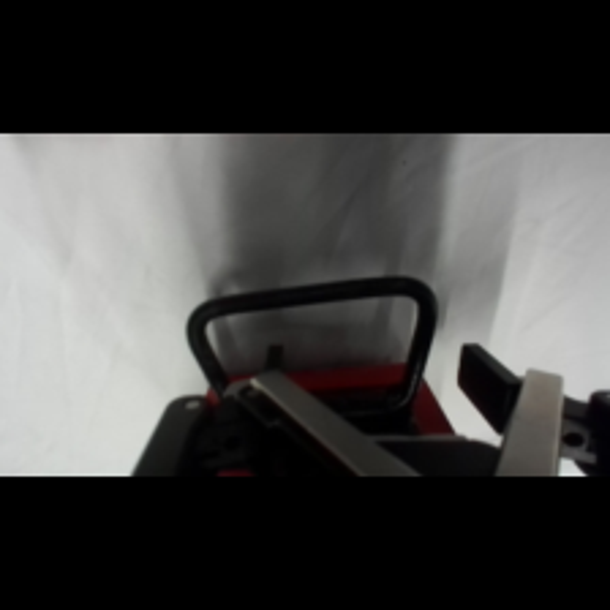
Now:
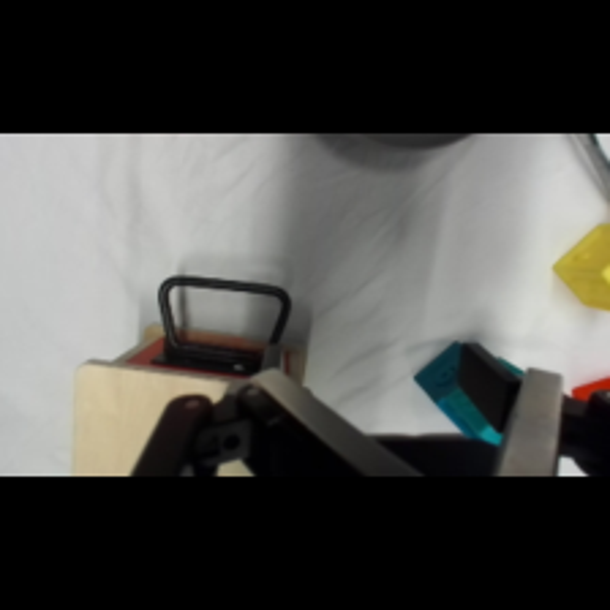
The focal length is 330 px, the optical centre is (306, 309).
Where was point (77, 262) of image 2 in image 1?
[79, 368]
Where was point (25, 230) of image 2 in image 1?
out of view
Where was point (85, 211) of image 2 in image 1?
[62, 294]
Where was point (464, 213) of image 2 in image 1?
out of view
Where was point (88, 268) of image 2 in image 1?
[97, 372]
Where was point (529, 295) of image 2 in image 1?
out of view
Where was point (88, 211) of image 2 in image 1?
[66, 293]
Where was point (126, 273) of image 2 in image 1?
[155, 370]
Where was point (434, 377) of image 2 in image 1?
out of view
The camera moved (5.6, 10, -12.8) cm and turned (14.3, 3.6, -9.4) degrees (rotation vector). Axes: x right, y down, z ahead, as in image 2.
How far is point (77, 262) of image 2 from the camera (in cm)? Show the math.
Same point in image 1: (79, 368)
Lens distortion: small
Corrected for the turn = (79, 368) rotated by (-14.3, -3.6, 9.4) degrees = (15, 418)
Shift in y = 418 - 262 = 156 px
Pixels from centre = 418 - 309 = 109 px
Depth = (focal length * move down - pixels from centre * move ahead) / shift = (330 * 10 - 109 * (-12.8)) / 156 = (3300 - (-1395.2)) / 156 = 4695.2 / 156 = 30.1 cm
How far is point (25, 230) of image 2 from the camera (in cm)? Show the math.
Same point in image 1: out of view, so can't triangulate
Depth ≈ 29.3 cm
